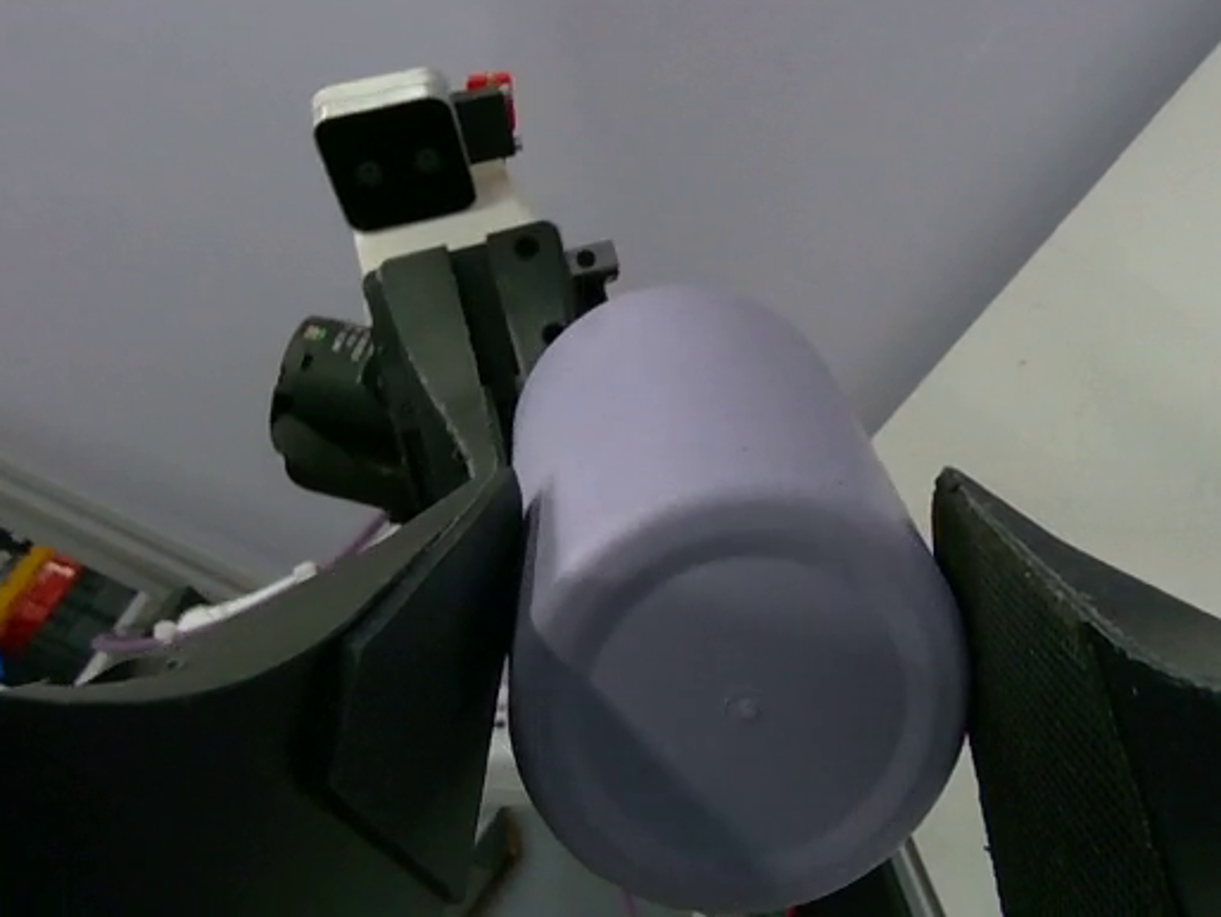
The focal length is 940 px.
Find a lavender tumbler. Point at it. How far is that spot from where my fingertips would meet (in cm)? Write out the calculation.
Where the fingertips would meet: pixel (725, 474), depth ~ 14.9 cm
Lavender tumbler: pixel (739, 668), depth ~ 11.0 cm
Forward = object depth - fingertip depth = 11.0 - 14.9 = -3.9 cm
Right of the fingertips ~ 0.2 cm
Down from the fingertips ~ 1.8 cm
Distance = sqrt(forward**2 + right**2 + down**2) = sqrt((-3.9)**2 + 0.2**2 + 1.8**2) = 4.3 cm
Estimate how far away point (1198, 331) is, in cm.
54.0
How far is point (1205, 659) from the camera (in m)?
0.074
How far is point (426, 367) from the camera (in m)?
0.248
